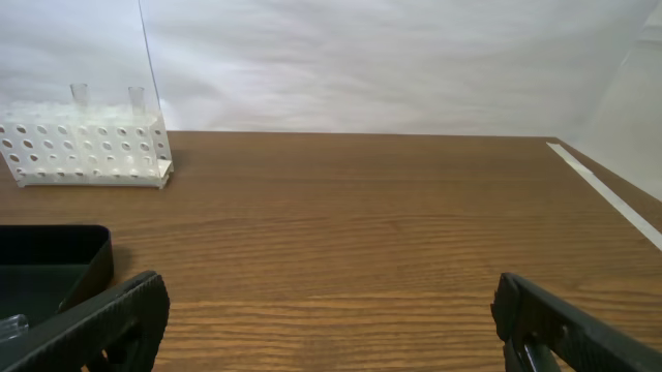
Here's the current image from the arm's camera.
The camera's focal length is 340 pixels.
Lining my fingers up with the rack at (x=89, y=150) takes a sideways move of 30.4 cm to the left.
Projected onto the approach axis, the distance from the fingertips to the rack at (x=89, y=150) comes to 31.1 cm.
